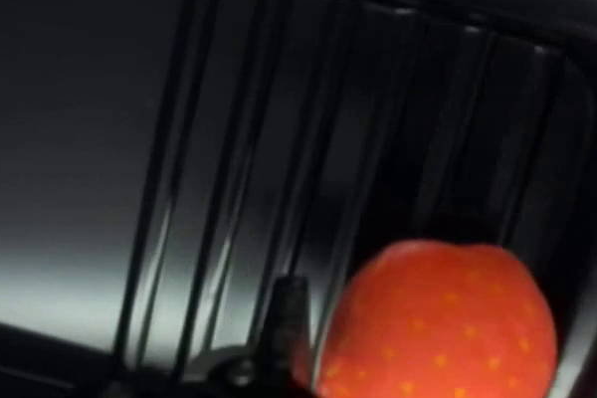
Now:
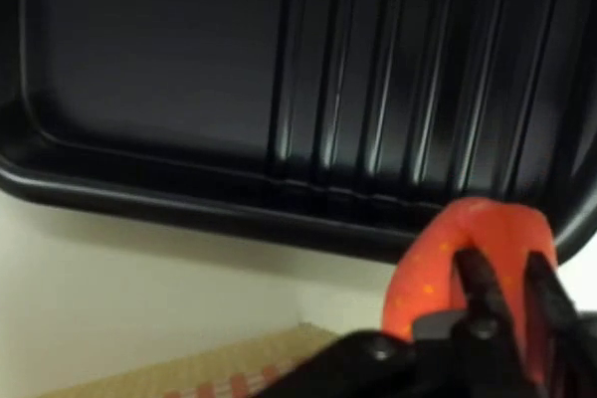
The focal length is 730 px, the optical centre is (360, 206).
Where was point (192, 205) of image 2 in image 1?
out of view
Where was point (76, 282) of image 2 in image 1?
out of view
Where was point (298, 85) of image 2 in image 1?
[169, 270]
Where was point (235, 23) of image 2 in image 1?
[86, 180]
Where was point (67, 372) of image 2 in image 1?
out of view
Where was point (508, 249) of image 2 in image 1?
moved
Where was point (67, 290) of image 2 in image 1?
out of view
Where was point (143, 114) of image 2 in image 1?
out of view
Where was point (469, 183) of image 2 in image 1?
out of view
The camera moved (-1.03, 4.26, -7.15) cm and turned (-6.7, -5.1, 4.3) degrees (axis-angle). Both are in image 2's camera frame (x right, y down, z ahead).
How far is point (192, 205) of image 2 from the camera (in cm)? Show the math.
Same point in image 1: out of view, so can't triangulate
Depth by eye: about 26.3 cm
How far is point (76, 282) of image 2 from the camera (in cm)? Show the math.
Same point in image 1: out of view, so can't triangulate
Depth by eye: about 31.3 cm
